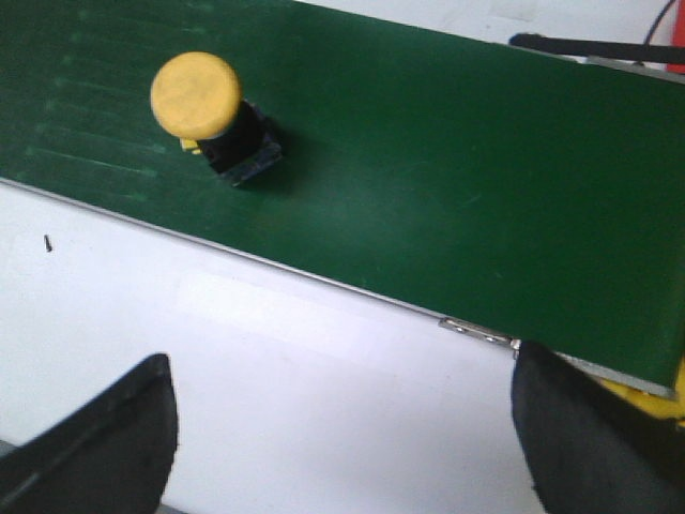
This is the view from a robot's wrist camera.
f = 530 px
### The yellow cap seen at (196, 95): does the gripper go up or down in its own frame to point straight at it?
up

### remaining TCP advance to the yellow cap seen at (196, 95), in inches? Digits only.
5.4

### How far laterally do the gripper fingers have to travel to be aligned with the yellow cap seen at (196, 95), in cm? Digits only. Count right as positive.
-6.5

